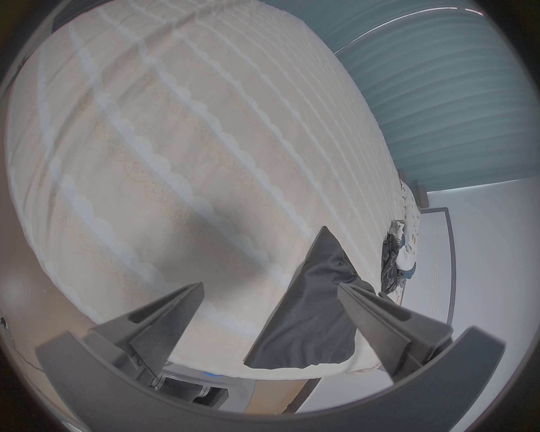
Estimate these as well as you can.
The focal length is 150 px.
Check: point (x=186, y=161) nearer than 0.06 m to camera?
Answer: no
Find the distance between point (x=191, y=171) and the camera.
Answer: 0.127 m
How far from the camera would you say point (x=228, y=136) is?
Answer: 0.153 m
